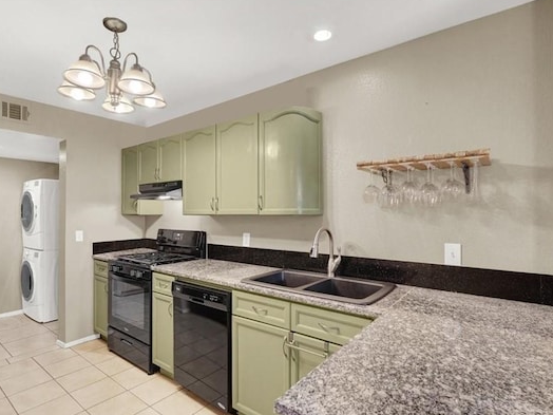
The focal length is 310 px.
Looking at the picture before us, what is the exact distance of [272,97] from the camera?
8.68 feet

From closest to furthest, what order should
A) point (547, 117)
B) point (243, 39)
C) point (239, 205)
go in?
point (547, 117), point (243, 39), point (239, 205)

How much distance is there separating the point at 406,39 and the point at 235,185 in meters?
1.52

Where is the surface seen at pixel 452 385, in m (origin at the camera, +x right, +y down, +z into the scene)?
(0.46, 0.47, 0.85)

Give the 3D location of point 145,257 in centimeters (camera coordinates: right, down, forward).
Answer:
(-131, 49, 298)

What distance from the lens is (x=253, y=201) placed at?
2.37 m

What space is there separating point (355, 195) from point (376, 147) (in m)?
0.35

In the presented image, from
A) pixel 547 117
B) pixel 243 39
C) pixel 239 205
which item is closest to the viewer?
pixel 547 117

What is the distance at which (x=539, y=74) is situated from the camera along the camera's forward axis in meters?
1.67

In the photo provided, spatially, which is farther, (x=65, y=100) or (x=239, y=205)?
(x=65, y=100)

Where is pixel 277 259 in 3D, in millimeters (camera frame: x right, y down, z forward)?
(-4, 425, 2554)

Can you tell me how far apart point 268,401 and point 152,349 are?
123 cm

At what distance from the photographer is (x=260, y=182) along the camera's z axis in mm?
2336

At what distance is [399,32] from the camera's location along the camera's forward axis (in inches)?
76.8

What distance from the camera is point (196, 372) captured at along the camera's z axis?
2208 millimetres

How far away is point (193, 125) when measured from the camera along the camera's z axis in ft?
10.7

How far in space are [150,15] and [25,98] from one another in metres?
1.95

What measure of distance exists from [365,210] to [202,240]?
162 cm

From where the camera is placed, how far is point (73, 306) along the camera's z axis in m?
3.08

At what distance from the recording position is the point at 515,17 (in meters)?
1.73

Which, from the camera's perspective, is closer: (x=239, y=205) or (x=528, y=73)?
(x=528, y=73)

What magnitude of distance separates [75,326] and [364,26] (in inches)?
146

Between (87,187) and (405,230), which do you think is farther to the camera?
(87,187)
